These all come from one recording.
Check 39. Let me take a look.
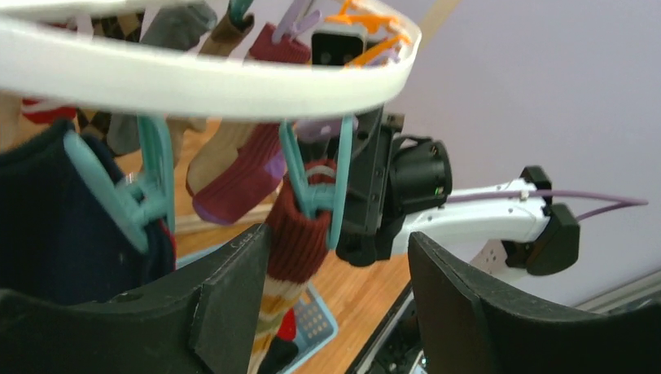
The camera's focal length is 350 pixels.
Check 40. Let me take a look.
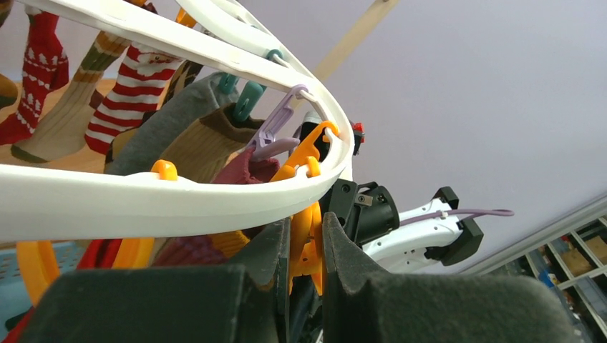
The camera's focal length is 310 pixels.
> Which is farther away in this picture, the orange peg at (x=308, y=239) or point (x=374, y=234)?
point (x=374, y=234)
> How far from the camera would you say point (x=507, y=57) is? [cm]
around 63.7 cm
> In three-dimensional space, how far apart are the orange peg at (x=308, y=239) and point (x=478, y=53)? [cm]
around 70.3 cm
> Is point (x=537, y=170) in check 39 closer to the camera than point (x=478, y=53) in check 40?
yes
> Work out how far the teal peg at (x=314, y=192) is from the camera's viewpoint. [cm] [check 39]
around 17.2 cm
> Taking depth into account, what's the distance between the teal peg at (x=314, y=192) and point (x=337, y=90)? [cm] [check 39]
around 6.2 cm
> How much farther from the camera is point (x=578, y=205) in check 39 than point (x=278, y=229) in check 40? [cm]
58.6 cm
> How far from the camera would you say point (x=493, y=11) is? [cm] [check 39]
around 69.9 cm
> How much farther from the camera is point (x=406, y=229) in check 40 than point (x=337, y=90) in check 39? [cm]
31.5 cm
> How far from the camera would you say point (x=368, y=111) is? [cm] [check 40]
around 79.9 cm
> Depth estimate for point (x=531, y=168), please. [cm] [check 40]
around 67.8 cm
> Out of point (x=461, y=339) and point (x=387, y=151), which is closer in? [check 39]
point (x=461, y=339)
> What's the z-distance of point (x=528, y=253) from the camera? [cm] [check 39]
around 41.6 cm
